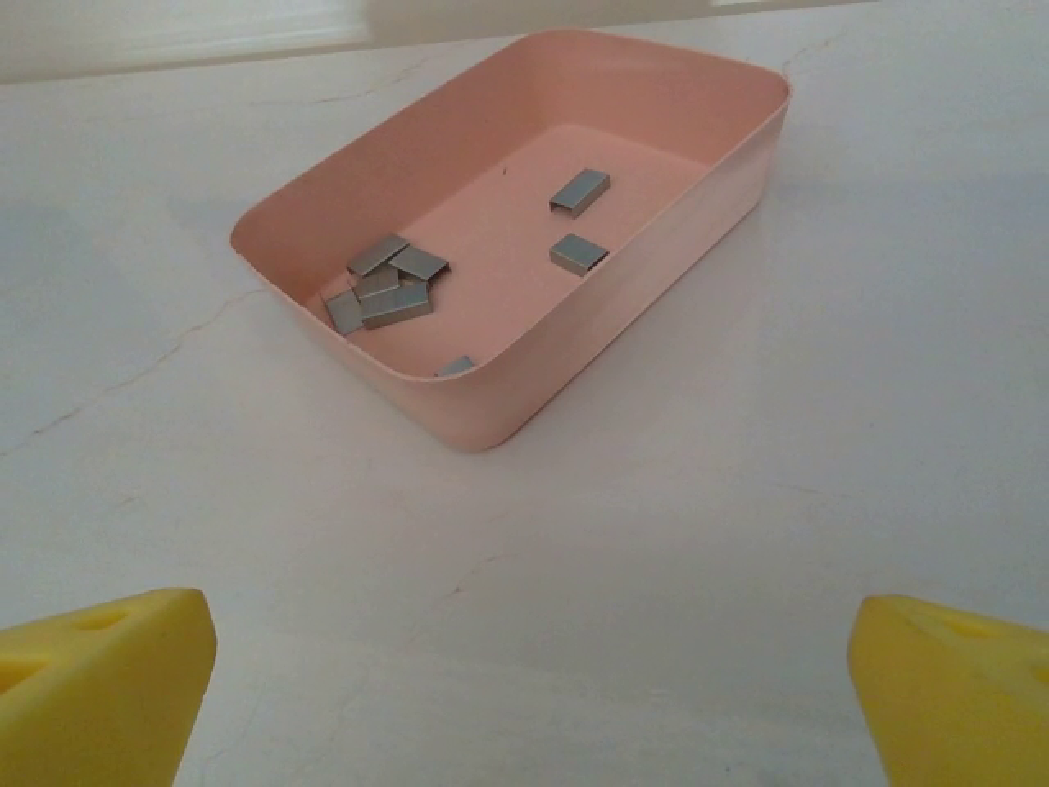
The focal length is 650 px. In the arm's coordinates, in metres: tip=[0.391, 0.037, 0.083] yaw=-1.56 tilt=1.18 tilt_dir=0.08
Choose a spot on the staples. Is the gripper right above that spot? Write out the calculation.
Staples: pixel (389, 284)
Where the gripper would land: (579, 737)
Gap right in the image ~ -0.066 m
Gap up in the image ~ 0.162 m
Image right, in the arm's axes = (cos(yaw), sin(yaw)) = (cos(-1.56), sin(-1.56)) = (0.011, -1.000)
Image up, in the arm's axes = (-sin(yaw), cos(yaw)) = (1.000, 0.011)
Move = gap right * image right + gap up * image up = -0.066 * (0.011, -1.000) + 0.162 * (1.000, 0.011) = (0.161, 0.068) m
Target = tip + move = (0.391, 0.037) + (0.161, 0.068) = (0.552, 0.105) m
Length of the move = sqrt(0.161**2 + 0.068**2) = 0.175 m
Lined up (within 0.02 m)? 0.175 >= 0.02, so no
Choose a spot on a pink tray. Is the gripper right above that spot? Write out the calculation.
Pink tray: pixel (492, 412)
Where the gripper would land: (579, 737)
Gap right in the image ~ -0.018 m
Gap up in the image ~ 0.080 m
Image right, in the arm's axes = (cos(yaw), sin(yaw)) = (cos(-1.56), sin(-1.56)) = (0.011, -1.000)
Image up, in the arm's axes = (-sin(yaw), cos(yaw)) = (1.000, 0.011)
Move = gap right * image right + gap up * image up = -0.018 * (0.011, -1.000) + 0.080 * (1.000, 0.011) = (0.080, 0.019) m
Target = tip + move = (0.391, 0.037) + (0.080, 0.019) = (0.471, 0.056) m
Length of the move = sqrt(0.080**2 + 0.019**2) = 0.082 m
Lined up (within 0.02 m)? 0.082 >= 0.02, so no
